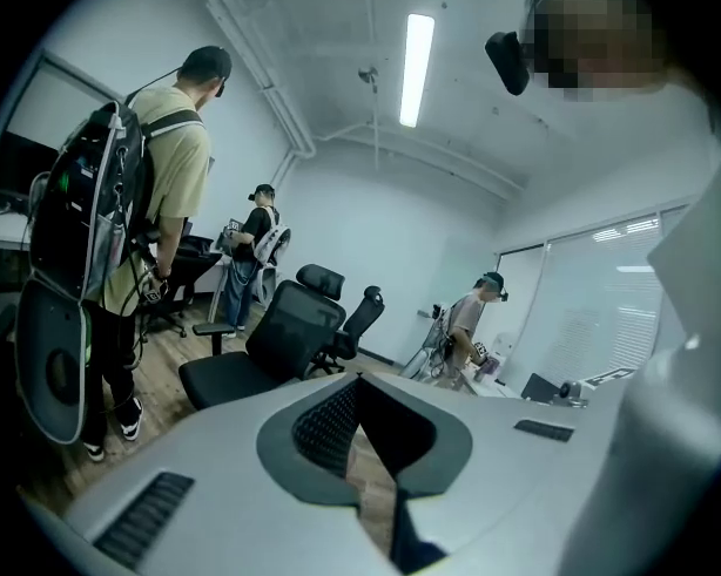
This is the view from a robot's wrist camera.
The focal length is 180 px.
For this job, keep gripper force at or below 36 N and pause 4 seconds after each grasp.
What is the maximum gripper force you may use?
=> You may use a gripper force of at most 36 N.
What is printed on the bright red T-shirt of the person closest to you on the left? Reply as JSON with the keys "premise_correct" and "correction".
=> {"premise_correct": false, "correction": "The T-shirt of the person on the left is pale yellow, not bright red."}
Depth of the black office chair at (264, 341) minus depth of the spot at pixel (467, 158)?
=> Approx. -1.11 metres
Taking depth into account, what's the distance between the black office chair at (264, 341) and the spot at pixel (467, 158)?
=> Approx. 3.42 metres
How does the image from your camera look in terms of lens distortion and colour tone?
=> Wide-angle fisheye distortion, cool greenish tint, dark corners.
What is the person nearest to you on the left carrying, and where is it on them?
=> A large black backpack is on that person's back.
